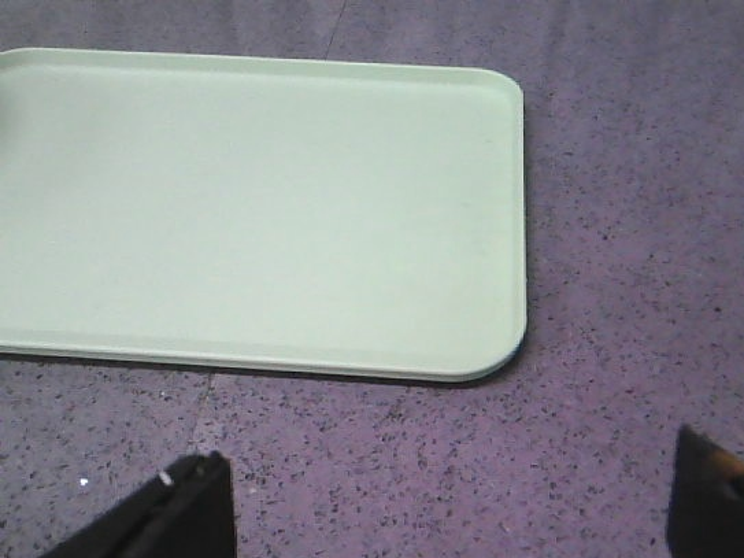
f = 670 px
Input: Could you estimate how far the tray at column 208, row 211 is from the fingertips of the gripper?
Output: 0.304m.
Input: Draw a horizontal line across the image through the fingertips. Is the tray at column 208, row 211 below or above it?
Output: Above.
